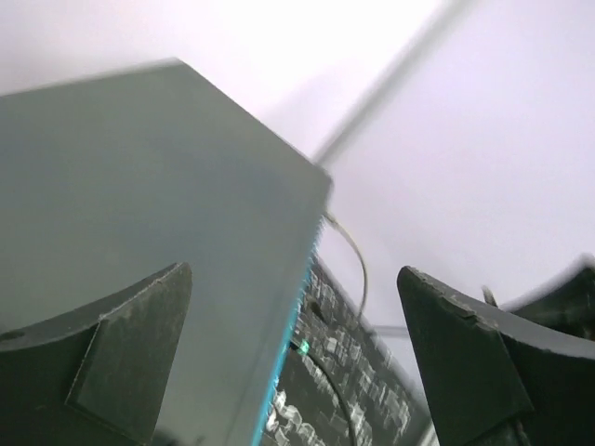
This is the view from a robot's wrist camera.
What distance separates the spot at column 348, row 287 from the camera?

108.1 cm

Is it the spot at column 282, row 269 or the spot at column 150, row 376 that's farther from the camera?

the spot at column 282, row 269

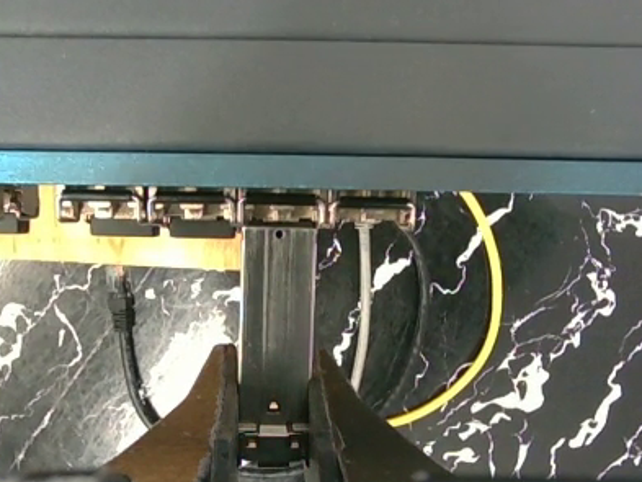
What distance separates the spot at column 319, row 28 from the camera?

9.2 cm

Is it the spot at column 183, row 476 or the spot at column 183, row 322 that's farther from the camera?

the spot at column 183, row 322

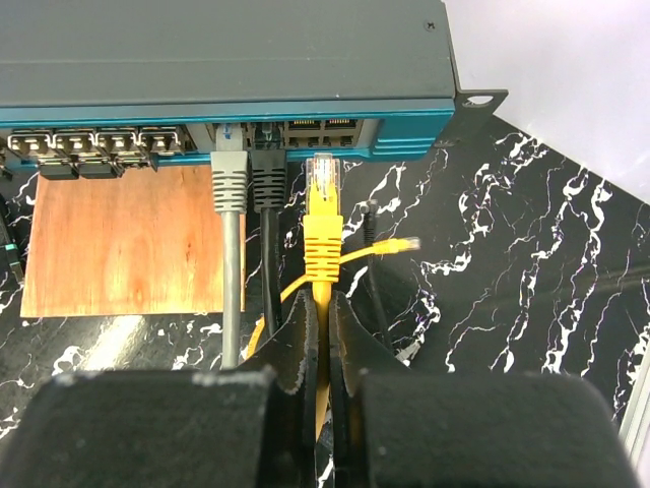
What distance separates the spot at column 180, row 42 from the camera?

13.9 cm

Is it the spot at column 146, row 247 or the spot at column 420, row 460 that's farther from the camera?

the spot at column 146, row 247

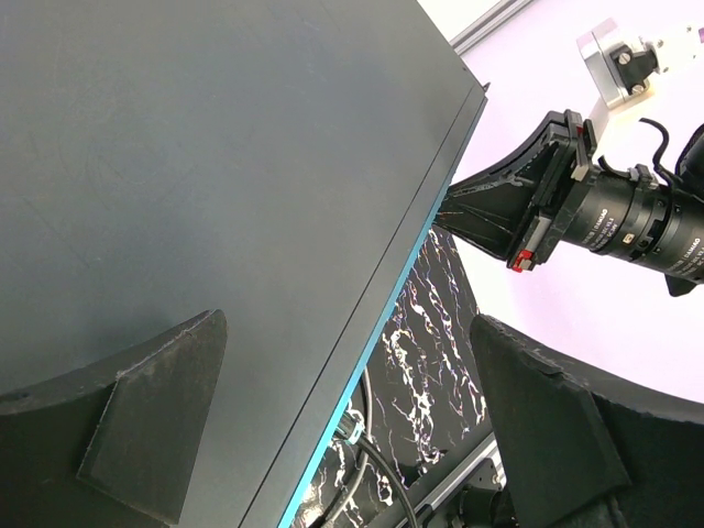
What distance separates the spot at column 418, row 309 from the camera?

74.4 cm

Is it the spot at column 480, row 186 or the spot at column 371, row 252 that's farther from the camera?

the spot at column 480, row 186

